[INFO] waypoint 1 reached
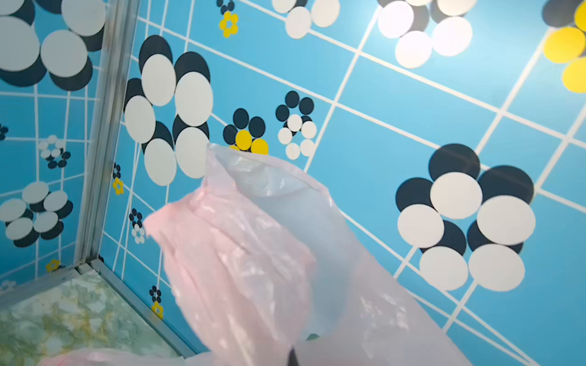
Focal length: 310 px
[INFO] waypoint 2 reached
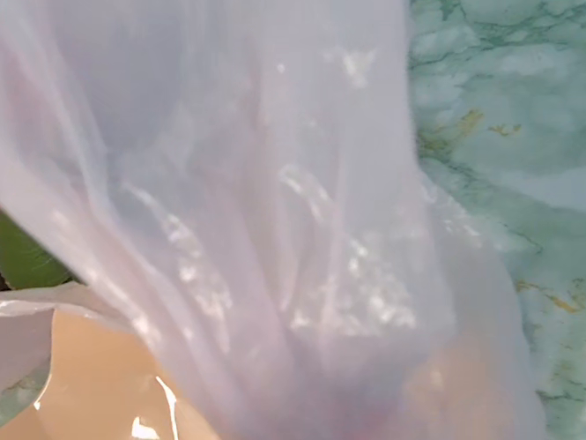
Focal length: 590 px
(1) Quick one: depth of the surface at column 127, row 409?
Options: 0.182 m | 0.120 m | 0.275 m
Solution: 0.275 m
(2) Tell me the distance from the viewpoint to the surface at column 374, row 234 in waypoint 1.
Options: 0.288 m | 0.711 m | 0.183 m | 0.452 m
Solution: 0.452 m
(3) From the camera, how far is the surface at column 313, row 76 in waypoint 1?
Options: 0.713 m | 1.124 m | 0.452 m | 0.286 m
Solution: 0.452 m
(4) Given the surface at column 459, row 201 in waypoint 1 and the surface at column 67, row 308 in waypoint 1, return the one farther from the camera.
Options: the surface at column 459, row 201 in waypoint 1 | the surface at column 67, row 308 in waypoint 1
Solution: the surface at column 67, row 308 in waypoint 1
